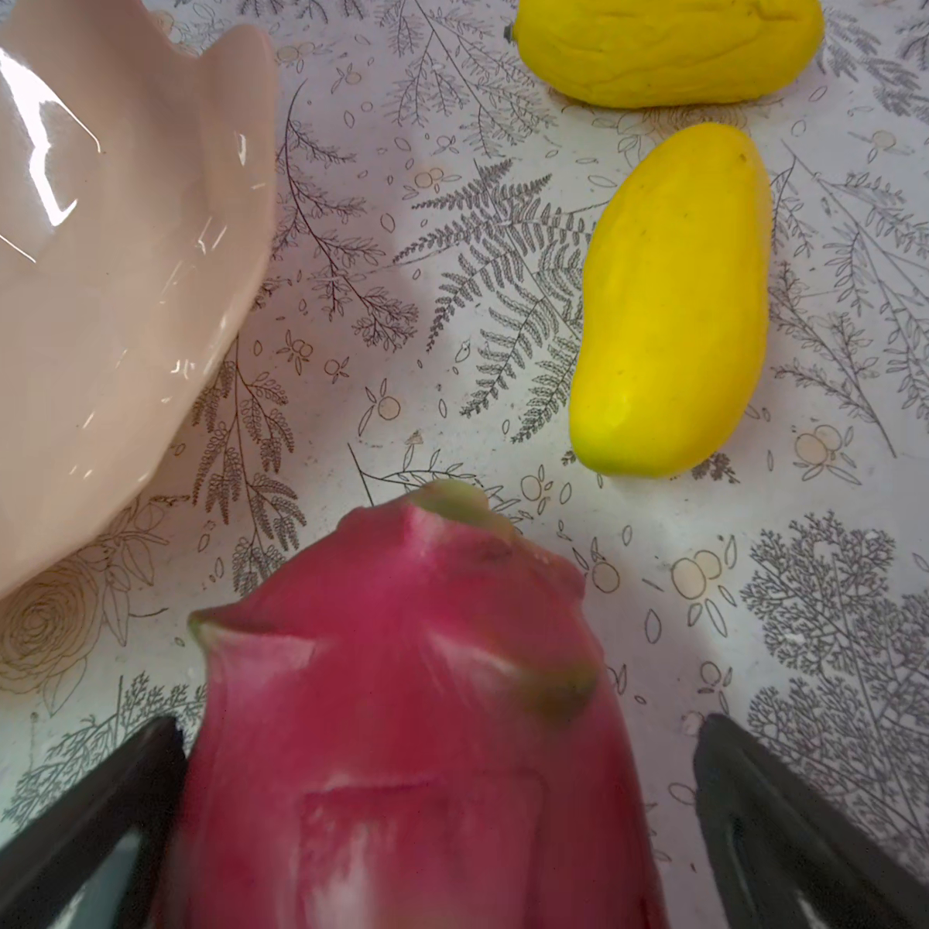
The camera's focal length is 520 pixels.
**Question:** Coming at the yellow oblong fruit at (666,375) from the side opposite the gripper: is that from the left or right in the image?
**Answer:** right

**Question:** If this image is rotated 90 degrees counterclockwise, would the yellow oblong fruit at (666,375) end up above or below the gripper?
**Answer:** above

